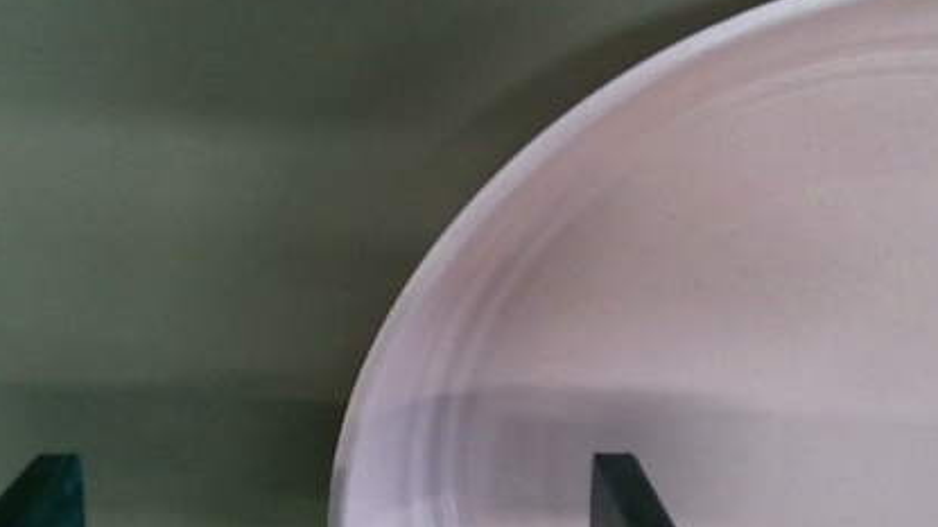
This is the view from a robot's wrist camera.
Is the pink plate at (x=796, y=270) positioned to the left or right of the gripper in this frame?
Right

